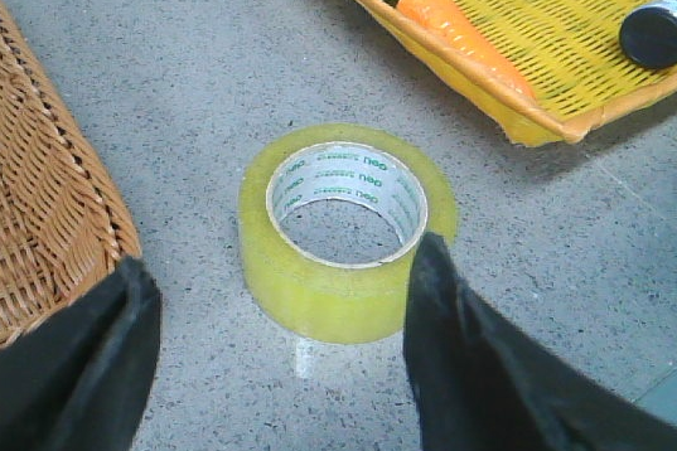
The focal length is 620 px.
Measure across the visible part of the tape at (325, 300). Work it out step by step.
Actual size ≈ 11.7 cm
Opposite edges: (280, 322), (389, 135)
Size in the image = √((389 − 280)² + (322 − 135)²) = 216 px
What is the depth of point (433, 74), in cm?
45.0
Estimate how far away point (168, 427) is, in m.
0.281
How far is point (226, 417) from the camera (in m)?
0.285
